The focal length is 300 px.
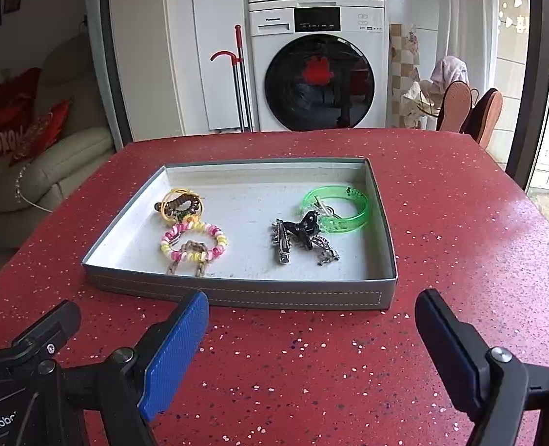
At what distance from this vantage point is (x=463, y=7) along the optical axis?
0.770 meters

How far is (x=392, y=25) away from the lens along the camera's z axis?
1069 millimetres

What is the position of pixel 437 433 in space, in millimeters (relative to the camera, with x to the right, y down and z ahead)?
(98, 136, 134)

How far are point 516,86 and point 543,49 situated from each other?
54.1 centimetres

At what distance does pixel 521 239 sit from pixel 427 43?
4.214ft

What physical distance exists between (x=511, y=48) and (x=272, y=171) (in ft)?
4.439

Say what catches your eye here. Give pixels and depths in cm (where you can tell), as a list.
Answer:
- tray (241,295): 23.3 cm
- white washing machine (319,69): 118.3 cm
- bead bracelet (194,244)
- green bangle (338,208)

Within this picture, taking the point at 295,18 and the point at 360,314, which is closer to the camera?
the point at 360,314

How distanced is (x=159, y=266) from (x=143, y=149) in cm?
40.6

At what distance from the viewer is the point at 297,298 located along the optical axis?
8.87 inches

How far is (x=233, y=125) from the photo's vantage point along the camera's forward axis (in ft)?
4.668

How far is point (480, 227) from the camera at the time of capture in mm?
282

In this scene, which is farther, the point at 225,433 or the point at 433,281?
the point at 433,281

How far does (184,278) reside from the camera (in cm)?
23.1

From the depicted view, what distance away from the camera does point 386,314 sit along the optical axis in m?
0.220

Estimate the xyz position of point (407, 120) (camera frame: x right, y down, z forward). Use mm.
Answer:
(533, -419, 1082)

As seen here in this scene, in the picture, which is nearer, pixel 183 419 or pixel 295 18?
pixel 183 419

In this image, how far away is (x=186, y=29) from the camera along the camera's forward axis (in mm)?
1071
